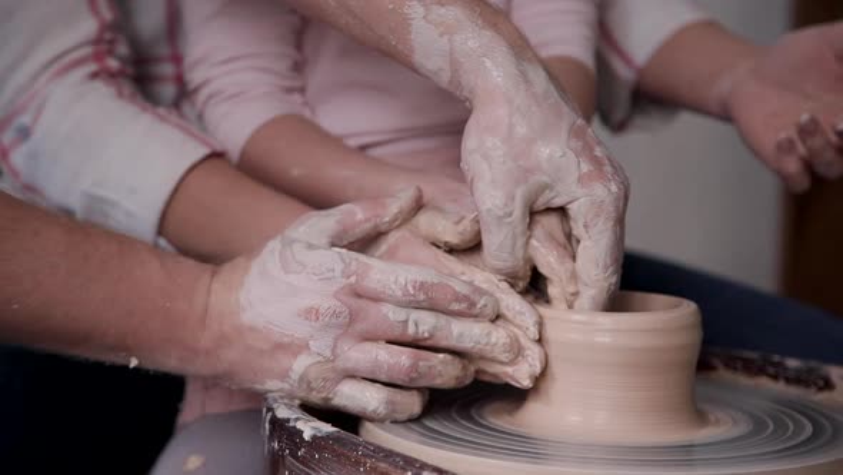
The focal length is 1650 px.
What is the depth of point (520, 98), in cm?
79.4
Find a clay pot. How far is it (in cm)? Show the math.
Location: (615, 375)
Endpoints: (489, 418), (700, 341)
Size in the image = sqrt((700 - 489)^2 + (418 - 341)^2) = 225 px
Physical size ≈ 11.0 cm
Distance from the camera = focal length * physical size / size in the image = 1650 * 11.0 / 225 = 80.7 cm
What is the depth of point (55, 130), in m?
0.992
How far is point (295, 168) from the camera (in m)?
0.975
